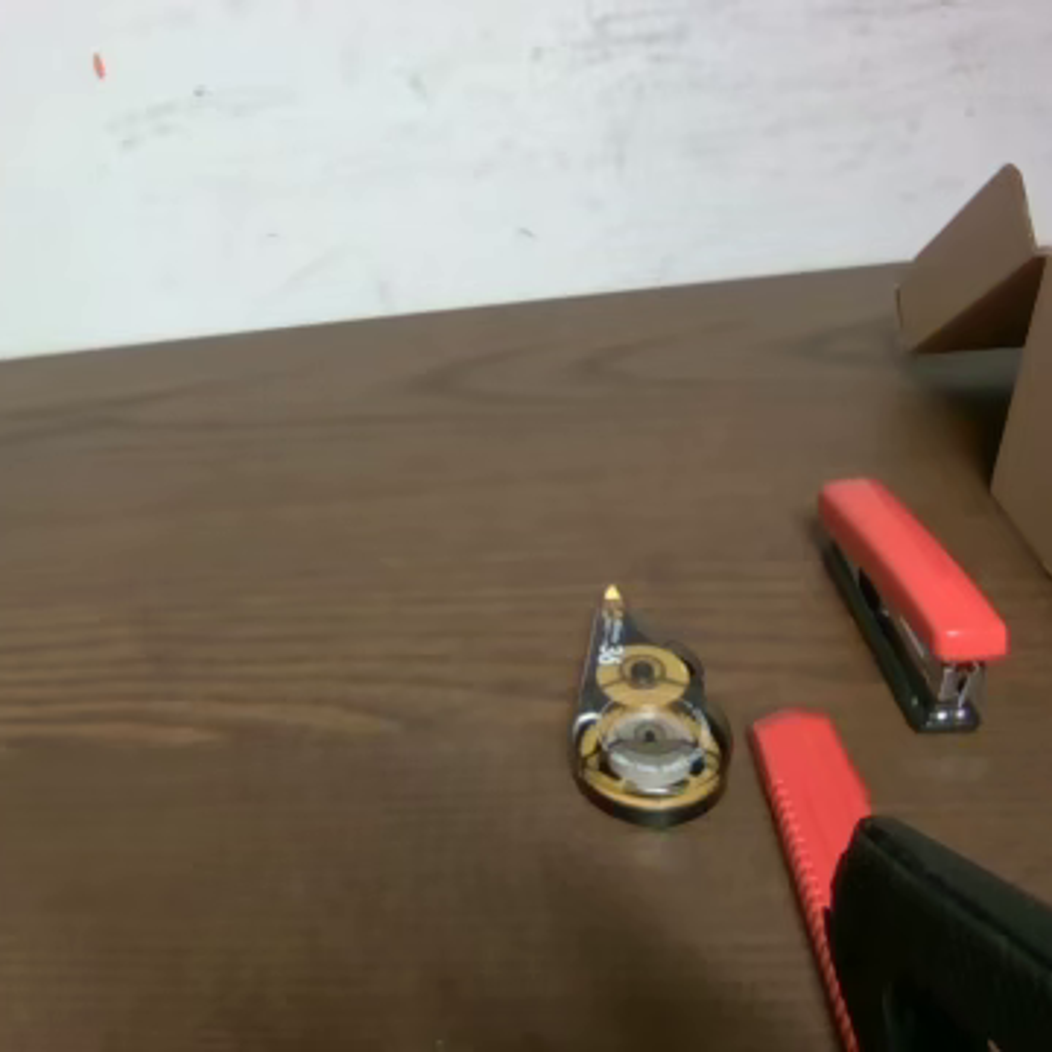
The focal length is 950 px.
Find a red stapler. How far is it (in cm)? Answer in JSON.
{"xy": [936, 632], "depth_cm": 26.5}
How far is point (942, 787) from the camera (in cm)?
27.0
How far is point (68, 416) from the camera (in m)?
0.556
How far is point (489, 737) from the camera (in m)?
0.310
